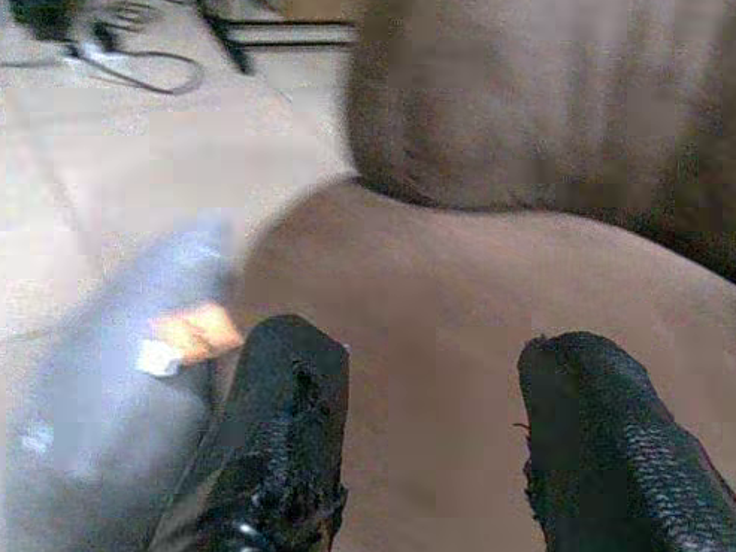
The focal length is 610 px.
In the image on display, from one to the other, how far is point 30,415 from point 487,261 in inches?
14.27

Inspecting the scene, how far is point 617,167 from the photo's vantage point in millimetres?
586

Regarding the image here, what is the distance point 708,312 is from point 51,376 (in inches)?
20.78

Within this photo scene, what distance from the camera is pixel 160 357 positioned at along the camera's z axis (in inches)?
16.37

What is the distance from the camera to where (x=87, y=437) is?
0.393 metres

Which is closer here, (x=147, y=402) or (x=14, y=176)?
(x=147, y=402)

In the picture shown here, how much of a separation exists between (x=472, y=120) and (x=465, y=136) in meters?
0.015

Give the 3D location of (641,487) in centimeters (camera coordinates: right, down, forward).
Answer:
(2.9, 2.2, 6.1)

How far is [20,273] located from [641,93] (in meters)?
0.882

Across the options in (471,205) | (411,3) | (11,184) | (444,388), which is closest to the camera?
(444,388)

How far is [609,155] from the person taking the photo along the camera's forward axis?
0.578m

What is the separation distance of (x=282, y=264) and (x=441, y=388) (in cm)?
17.2

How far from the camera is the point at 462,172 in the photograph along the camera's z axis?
55.1cm

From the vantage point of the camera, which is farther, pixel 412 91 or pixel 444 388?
pixel 412 91

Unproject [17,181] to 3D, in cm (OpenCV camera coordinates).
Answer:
(-61.5, -16.6, 108.3)

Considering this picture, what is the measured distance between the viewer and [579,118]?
0.554 m

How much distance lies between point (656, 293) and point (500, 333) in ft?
0.592

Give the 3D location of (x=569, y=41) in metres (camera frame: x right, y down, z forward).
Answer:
(0.172, -0.200, 0.514)

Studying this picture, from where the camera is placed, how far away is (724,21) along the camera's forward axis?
20.34 inches

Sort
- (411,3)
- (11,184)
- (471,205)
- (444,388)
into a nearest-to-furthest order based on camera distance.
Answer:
(444,388) → (411,3) → (471,205) → (11,184)

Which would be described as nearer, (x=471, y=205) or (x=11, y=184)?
(x=471, y=205)

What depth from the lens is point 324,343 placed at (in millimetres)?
94

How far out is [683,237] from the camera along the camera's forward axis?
0.601 metres
